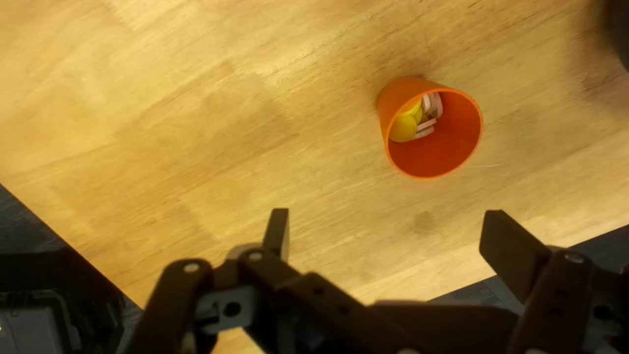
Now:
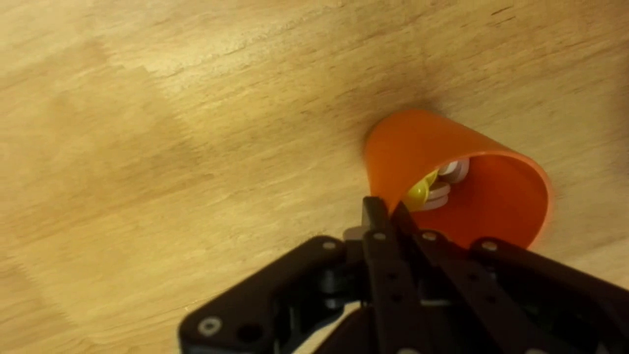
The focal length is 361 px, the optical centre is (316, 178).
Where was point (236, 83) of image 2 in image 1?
[309, 74]
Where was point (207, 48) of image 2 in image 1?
[291, 56]
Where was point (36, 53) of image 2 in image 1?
[195, 73]
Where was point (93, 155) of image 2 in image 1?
[227, 130]
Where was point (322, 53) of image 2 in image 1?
[361, 48]
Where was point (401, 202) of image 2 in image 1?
moved
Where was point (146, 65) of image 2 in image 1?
[256, 71]
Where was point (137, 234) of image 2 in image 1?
[254, 177]
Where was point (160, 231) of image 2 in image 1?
[268, 174]
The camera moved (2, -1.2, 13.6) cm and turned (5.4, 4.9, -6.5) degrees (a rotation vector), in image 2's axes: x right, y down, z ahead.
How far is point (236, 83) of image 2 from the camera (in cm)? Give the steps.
Match in image 1: (309, 74)
Lens distortion: small
Without the rotation = (309, 74) rotated by (-5.4, -4.9, 6.5) degrees = (288, 108)
Shift in x = 288 − 236 = 52 px
Pixels from centre = 288 − 316 = -28 px
Depth = (focal length × move right − pixels from centre × move ahead) / shift = (361 × 2 − (-28) × 13.6) / 52 = (722 − (-380.8)) / 52 = 1102.8 / 52 = 21.2 cm
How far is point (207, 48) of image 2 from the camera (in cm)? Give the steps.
Match in image 1: (291, 56)
Lens distortion: small
Without the rotation = (291, 56) rotated by (-5.4, -4.9, 6.5) degrees = (273, 88)
Shift in x = 273 − 207 = 66 px
Pixels from centre = 273 − 316 = -43 px
Depth = (focal length × move right − pixels from centre × move ahead) / shift = (361 × 2 − (-43) × 13.6) / 66 = (722 − (-584.8)) / 66 = 1306.8 / 66 = 19.8 cm
